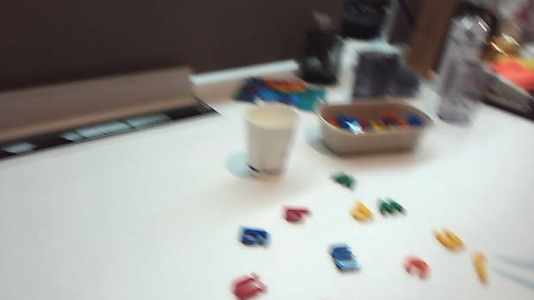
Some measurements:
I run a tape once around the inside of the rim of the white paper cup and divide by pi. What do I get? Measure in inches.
2.5

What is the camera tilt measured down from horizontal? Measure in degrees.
29

